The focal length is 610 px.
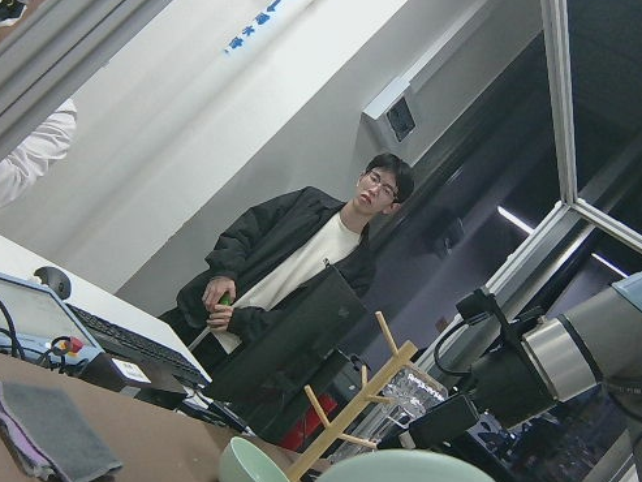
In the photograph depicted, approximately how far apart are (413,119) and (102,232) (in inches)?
61.02

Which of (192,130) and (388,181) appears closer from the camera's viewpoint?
(388,181)

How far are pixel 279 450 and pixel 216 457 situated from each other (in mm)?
312

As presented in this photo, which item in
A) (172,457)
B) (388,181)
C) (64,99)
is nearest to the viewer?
(64,99)

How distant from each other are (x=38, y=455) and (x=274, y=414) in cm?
79.0

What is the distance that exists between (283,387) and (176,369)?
305 mm

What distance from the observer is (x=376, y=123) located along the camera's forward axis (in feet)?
9.33

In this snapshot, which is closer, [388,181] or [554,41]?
[554,41]

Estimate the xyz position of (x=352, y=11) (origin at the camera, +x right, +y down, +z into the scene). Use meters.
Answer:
(0.139, -1.016, 2.674)

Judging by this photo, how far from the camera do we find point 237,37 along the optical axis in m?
2.68

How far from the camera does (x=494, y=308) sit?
608 mm

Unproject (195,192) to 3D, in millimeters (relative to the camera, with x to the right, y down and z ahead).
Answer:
(-521, -205, 2577)

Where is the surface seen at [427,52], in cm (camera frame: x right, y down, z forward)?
(51.5, -90.8, 289.6)

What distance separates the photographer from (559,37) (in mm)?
1031

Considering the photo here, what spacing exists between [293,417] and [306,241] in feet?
2.89

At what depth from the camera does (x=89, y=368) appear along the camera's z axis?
1.04m

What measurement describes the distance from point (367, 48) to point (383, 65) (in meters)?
0.16

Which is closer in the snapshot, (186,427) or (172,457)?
(172,457)

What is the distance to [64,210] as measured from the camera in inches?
104.58

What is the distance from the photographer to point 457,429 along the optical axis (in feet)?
1.84

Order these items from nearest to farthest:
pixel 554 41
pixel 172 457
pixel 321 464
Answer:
pixel 172 457
pixel 554 41
pixel 321 464

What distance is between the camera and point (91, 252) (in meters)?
2.60

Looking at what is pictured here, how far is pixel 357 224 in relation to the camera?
2084mm
